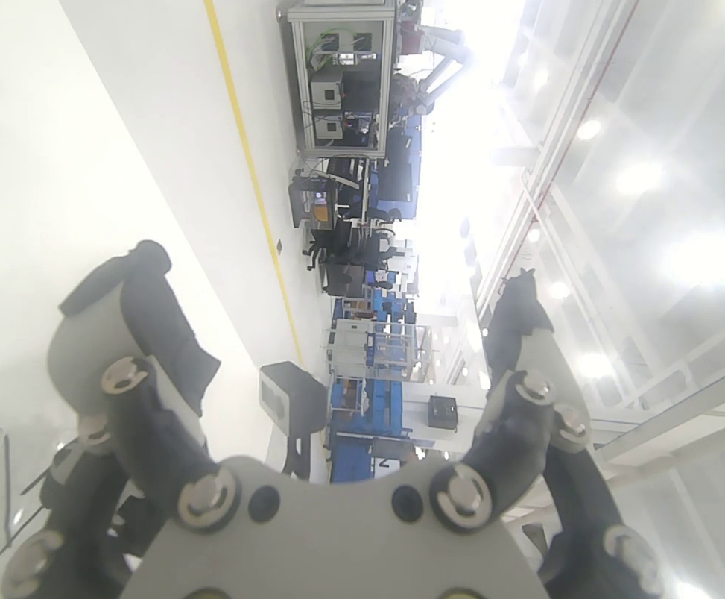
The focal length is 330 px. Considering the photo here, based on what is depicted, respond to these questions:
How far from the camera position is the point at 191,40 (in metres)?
1.383

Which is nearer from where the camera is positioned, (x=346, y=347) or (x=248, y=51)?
(x=248, y=51)

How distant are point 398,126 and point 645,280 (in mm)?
4341

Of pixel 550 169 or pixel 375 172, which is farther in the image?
pixel 550 169

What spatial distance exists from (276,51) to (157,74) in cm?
150.3

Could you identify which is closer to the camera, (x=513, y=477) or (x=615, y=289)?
(x=513, y=477)

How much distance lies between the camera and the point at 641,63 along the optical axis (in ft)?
15.476

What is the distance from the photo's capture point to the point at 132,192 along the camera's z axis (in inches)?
12.95

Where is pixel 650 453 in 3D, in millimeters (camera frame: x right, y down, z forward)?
(3913, 2040, 5058)

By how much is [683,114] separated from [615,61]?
60.23 inches

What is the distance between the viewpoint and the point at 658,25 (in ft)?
14.565

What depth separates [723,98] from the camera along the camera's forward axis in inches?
153.86

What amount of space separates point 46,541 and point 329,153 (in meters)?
3.366

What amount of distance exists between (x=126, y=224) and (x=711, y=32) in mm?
6482

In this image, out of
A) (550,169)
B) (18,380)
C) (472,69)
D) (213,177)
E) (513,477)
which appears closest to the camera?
(513,477)

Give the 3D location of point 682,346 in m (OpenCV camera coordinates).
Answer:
(4.170, 0.561, 4.719)

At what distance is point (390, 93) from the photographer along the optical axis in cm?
309.4

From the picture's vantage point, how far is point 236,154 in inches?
75.26

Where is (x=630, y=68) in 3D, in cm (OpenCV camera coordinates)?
(395.7, -346.4, 485.5)

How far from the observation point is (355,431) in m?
5.849

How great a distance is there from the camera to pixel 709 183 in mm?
4164

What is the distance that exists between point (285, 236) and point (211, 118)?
4.524 feet

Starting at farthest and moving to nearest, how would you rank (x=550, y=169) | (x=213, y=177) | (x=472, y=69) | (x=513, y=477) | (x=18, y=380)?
1. (x=550, y=169)
2. (x=472, y=69)
3. (x=213, y=177)
4. (x=18, y=380)
5. (x=513, y=477)
